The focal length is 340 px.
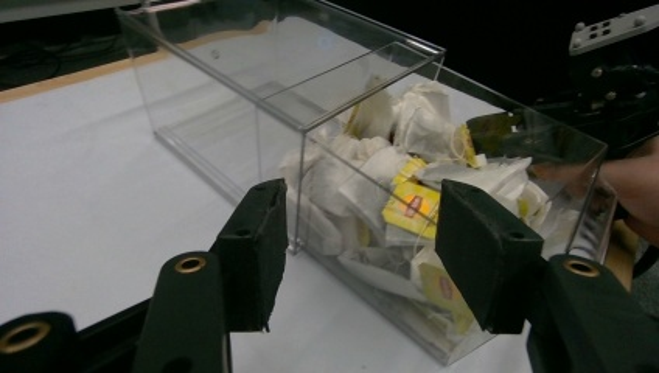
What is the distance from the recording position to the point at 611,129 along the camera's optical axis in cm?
29.4

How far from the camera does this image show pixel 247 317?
77 millimetres

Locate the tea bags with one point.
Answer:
(404, 182)

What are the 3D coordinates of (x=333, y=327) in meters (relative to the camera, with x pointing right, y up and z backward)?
(0.004, -0.110, -0.261)

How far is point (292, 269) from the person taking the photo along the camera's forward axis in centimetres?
29.1

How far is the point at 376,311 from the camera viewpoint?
292 millimetres

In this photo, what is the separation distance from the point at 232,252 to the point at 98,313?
0.21 meters

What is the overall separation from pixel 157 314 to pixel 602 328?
0.234ft

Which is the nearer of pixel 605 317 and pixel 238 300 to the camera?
pixel 605 317

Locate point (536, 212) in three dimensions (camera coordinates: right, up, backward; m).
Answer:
(0.159, -0.020, -0.255)

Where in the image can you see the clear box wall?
(257,117)

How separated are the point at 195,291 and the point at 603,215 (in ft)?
1.11

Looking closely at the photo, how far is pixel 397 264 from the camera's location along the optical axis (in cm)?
25.6

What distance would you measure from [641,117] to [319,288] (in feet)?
1.02

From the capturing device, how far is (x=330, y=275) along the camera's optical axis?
303mm

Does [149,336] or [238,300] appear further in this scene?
[238,300]

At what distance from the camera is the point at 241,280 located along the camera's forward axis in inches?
2.93

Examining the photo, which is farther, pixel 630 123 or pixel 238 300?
pixel 630 123

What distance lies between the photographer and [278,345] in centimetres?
22.9
